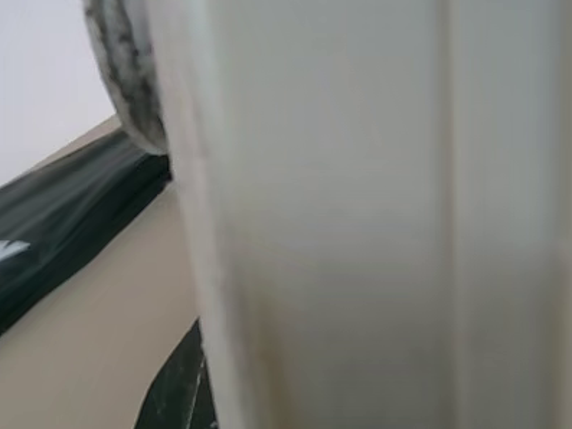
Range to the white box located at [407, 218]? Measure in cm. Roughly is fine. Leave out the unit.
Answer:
6
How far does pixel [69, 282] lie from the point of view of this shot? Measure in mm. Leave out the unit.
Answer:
494
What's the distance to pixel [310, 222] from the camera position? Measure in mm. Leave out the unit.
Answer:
58
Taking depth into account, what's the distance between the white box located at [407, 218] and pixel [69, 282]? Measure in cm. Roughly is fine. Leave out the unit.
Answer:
48
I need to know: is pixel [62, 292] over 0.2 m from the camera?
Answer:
yes
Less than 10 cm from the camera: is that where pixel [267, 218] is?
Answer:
yes
